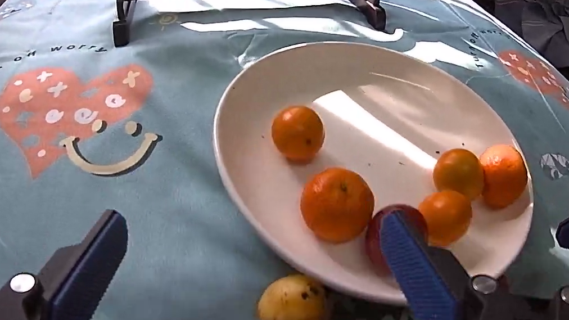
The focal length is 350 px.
I need the orange-yellow fruit at 456,170 at the orange at 338,201. Do I move it left or right in the picture?
Answer: left
Which direction in the image, down or up, should the white plate at 391,112 be moved toward the orange-yellow fruit at 456,170?
Answer: down
Is the orange at 338,201 narrow enough to fit in the gripper, which opens to 8 cm? Write 1 for yes and 0 for no.
Answer: 1
